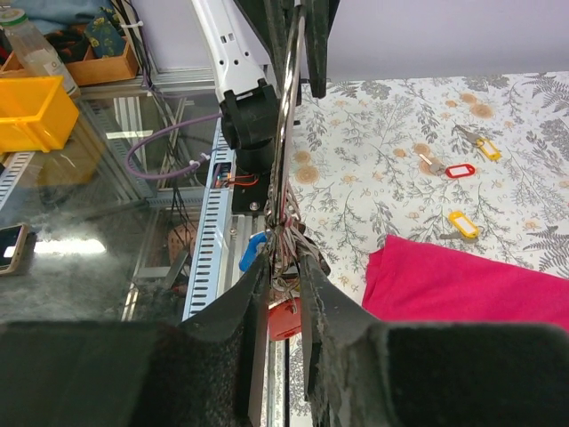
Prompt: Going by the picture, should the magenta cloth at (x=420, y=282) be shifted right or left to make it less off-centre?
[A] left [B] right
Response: [A]

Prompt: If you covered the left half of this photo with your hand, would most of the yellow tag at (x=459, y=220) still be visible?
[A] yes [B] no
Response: [A]

